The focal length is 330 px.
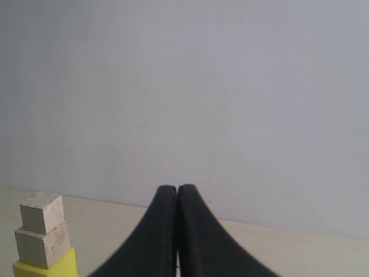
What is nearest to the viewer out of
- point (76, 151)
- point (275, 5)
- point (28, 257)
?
point (28, 257)

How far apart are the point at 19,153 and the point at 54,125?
6.40 inches

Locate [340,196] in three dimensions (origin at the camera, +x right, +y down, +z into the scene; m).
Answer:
(0.335, 0.124, 0.735)

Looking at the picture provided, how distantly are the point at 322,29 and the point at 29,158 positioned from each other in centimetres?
81.3

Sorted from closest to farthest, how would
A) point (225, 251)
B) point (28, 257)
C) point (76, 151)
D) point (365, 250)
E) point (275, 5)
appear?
point (225, 251)
point (28, 257)
point (275, 5)
point (365, 250)
point (76, 151)

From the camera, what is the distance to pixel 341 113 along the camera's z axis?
0.68 meters

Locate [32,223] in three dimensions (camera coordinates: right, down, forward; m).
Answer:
(-0.209, 0.116, 0.458)

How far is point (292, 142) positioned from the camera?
72.3 cm

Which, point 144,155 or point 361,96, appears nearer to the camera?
point 361,96

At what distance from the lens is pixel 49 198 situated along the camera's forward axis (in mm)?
463

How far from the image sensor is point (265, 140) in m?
0.74

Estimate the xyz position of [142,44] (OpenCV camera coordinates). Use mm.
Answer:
(-95, -214, 734)

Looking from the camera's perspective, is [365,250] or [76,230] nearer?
[365,250]

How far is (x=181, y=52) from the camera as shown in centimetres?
71.7

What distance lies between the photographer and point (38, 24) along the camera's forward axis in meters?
0.78

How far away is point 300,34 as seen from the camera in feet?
2.12

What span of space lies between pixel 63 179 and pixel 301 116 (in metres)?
0.65

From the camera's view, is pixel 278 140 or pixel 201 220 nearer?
pixel 201 220

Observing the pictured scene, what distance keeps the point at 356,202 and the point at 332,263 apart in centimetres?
13.9

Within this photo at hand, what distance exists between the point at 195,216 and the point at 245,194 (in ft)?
2.37

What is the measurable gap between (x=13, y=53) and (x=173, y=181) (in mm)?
527

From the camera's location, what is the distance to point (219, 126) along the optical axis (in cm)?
75.4

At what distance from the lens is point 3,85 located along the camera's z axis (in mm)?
870
